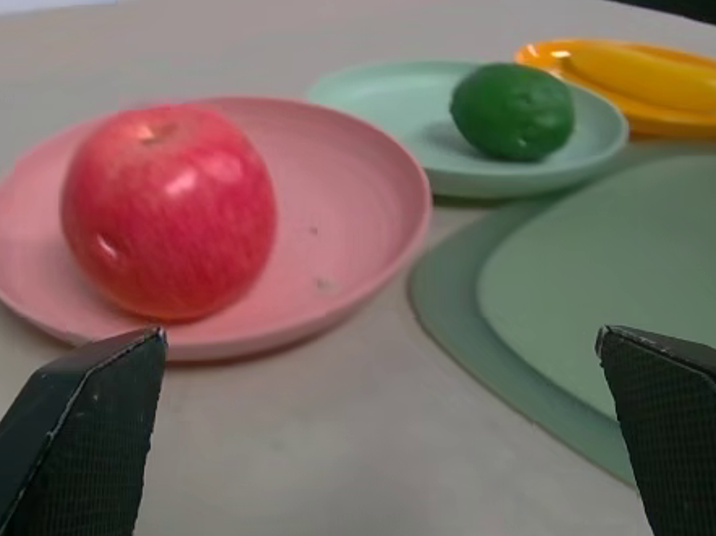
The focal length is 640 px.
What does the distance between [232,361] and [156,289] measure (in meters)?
0.04

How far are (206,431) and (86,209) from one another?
83mm

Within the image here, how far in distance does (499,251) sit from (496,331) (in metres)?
0.06

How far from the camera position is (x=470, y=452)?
0.20 metres

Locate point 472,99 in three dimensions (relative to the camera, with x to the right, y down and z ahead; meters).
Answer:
(0.063, -0.094, 0.362)

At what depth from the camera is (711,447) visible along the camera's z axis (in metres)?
0.07

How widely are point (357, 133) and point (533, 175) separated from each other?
9.1 centimetres

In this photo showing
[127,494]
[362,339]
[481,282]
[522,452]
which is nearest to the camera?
[127,494]

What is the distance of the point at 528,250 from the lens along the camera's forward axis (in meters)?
0.30

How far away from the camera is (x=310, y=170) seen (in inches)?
13.29

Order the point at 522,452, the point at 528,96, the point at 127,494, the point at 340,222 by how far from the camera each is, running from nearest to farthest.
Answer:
the point at 127,494 → the point at 522,452 → the point at 340,222 → the point at 528,96

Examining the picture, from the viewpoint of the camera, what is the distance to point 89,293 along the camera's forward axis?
24.2cm

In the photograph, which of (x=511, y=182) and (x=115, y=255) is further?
(x=511, y=182)

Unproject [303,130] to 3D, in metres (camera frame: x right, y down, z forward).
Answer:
(-0.030, -0.074, 0.346)

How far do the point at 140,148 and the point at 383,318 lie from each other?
0.11m

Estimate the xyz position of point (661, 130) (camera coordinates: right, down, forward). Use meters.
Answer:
(0.198, -0.090, 0.428)

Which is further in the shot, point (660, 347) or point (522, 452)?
point (522, 452)

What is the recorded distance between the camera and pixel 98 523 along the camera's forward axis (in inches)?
2.78

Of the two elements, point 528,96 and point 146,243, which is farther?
point 528,96

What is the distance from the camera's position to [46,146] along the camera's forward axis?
29.6 centimetres

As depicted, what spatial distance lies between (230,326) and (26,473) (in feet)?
0.58

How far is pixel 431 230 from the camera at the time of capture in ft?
1.03

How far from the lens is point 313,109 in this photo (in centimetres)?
34.4
